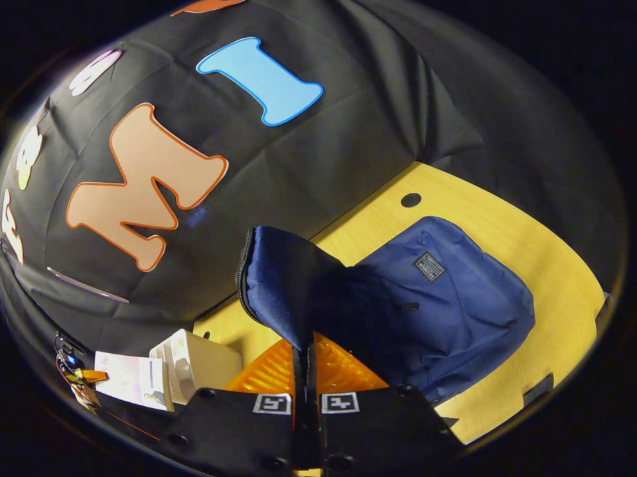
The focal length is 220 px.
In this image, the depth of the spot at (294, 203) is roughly 49.9 cm.
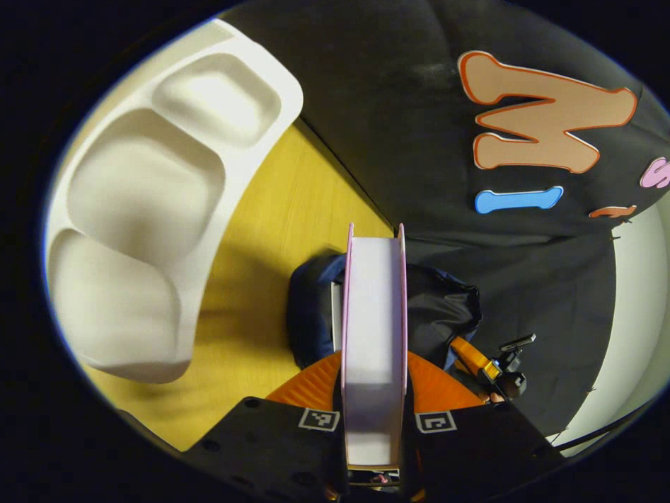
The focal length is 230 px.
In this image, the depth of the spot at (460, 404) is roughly 6.2 cm.
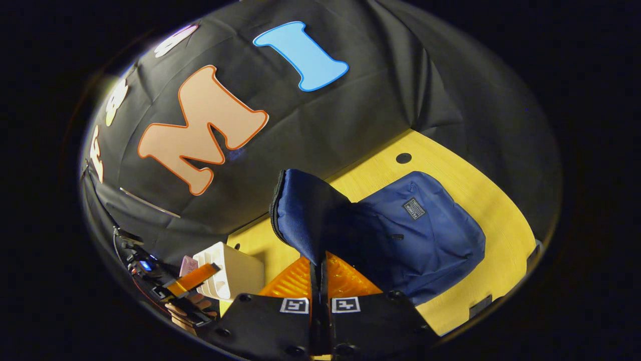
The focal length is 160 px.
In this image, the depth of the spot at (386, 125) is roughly 50.3 cm.
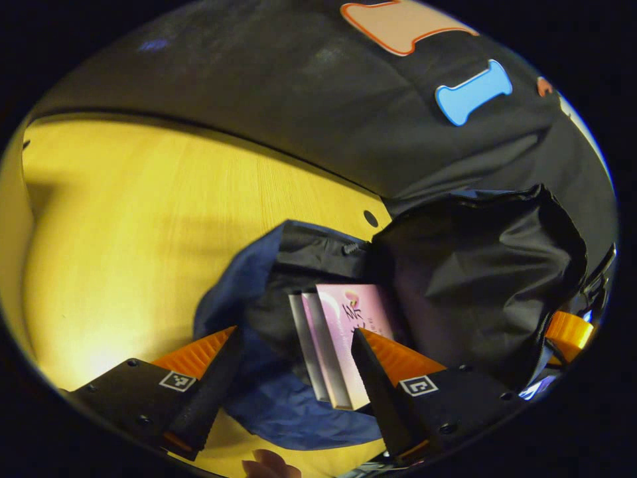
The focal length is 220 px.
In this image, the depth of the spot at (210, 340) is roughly 11.0 cm.
